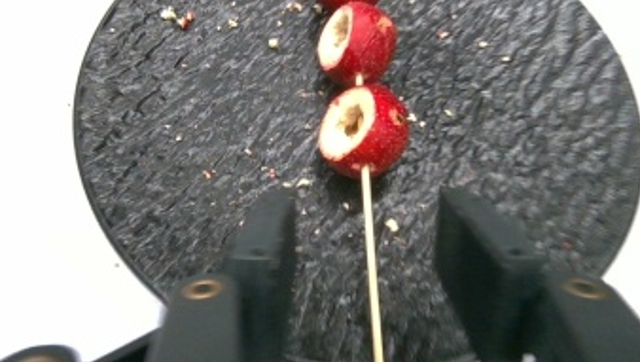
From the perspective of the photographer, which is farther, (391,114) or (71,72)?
(71,72)

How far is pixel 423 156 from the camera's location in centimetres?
15.8

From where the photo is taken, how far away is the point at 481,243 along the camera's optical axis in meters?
0.08

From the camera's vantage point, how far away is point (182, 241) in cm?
12.9

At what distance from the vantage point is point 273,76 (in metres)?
0.17

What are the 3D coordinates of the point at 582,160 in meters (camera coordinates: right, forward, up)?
(0.097, 0.150, 0.008)

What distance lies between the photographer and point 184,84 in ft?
0.53

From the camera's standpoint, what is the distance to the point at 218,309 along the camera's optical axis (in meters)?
0.06

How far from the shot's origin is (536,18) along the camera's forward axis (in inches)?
7.09

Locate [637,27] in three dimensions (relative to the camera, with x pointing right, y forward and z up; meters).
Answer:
(0.159, 0.206, 0.077)

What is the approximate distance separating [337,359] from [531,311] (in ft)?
0.19

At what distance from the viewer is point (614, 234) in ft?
0.43

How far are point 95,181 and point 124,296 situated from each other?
1.58 inches

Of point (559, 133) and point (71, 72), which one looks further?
point (71, 72)

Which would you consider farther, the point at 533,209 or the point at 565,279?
the point at 533,209

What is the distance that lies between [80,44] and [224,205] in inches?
4.41

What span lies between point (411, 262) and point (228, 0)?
13.4cm

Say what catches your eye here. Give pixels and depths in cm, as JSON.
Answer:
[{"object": "skewer", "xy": [362, 129], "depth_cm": 12.2}, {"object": "plate", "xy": [158, 160], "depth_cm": 14.3}]
